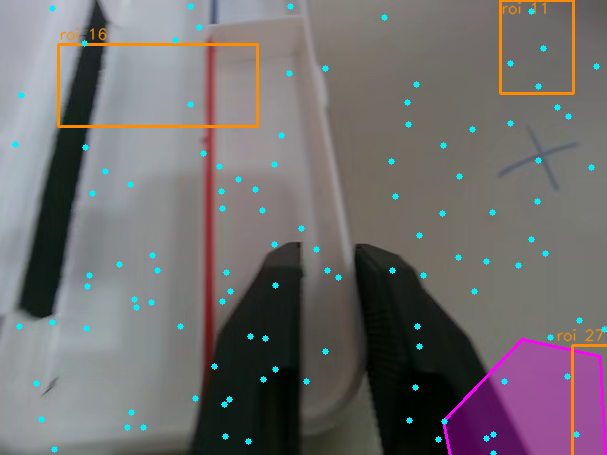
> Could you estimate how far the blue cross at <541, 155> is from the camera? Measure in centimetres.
13.4 cm
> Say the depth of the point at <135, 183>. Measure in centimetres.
12.3 cm
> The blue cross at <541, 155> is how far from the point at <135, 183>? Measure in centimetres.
14.2 cm
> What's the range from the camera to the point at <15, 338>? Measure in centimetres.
8.5 cm
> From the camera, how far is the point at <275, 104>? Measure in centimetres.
14.2 cm
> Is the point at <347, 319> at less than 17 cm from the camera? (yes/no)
Yes
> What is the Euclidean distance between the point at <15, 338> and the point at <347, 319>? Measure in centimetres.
7.7 cm
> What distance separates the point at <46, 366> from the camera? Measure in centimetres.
10.0 cm
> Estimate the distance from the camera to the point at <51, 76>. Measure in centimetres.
11.3 cm
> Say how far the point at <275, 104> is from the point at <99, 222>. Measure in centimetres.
7.5 cm
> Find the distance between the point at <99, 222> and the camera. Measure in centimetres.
11.6 cm
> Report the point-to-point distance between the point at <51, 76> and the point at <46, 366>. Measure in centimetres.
8.6 cm
